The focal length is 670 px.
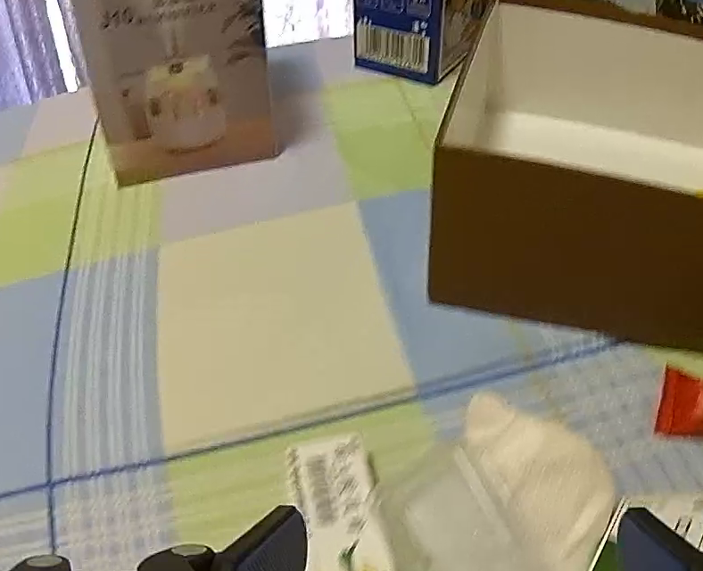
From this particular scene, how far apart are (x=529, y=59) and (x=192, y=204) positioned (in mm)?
294

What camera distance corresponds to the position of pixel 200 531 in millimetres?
314

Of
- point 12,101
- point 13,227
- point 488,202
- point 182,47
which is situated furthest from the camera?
point 12,101

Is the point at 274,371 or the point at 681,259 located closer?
the point at 681,259

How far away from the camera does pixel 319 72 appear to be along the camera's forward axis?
0.625m

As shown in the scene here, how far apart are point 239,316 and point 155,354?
0.058 m

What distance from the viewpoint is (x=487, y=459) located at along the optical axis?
286mm

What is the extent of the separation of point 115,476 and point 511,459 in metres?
0.212

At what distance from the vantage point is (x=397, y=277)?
42.8 cm

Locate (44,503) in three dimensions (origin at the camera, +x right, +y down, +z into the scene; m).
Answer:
(-0.174, 0.113, 0.326)

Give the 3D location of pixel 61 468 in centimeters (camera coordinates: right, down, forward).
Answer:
(-16.8, 9.7, 34.2)

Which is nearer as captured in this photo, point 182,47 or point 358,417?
point 358,417

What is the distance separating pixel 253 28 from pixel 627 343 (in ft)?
1.077

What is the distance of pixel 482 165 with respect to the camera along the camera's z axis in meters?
0.324

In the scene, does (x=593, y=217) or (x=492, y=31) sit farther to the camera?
(x=492, y=31)

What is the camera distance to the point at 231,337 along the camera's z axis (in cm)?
40.1

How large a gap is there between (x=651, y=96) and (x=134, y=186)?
0.429m

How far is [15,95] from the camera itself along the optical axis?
141.7cm

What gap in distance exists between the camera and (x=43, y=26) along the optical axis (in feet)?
4.226

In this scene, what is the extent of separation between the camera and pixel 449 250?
37.3 centimetres

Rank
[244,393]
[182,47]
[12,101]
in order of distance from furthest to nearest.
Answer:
[12,101]
[182,47]
[244,393]

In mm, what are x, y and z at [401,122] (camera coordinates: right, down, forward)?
(40, -140, 557)

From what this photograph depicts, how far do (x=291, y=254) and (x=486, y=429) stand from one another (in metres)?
0.204
